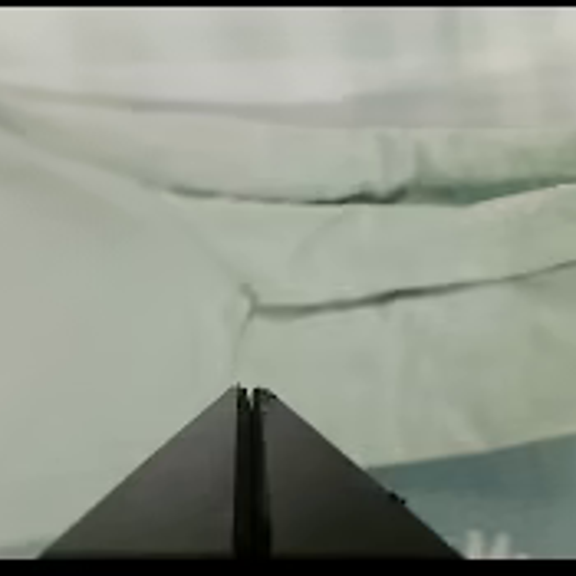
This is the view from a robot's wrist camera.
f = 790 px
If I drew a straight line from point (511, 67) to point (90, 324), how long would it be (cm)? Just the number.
32.5
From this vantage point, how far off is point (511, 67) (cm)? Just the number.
50.6
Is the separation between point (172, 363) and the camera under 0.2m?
no
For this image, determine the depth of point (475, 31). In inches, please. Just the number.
19.4
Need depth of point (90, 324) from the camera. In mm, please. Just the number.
330
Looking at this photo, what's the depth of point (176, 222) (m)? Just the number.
0.360
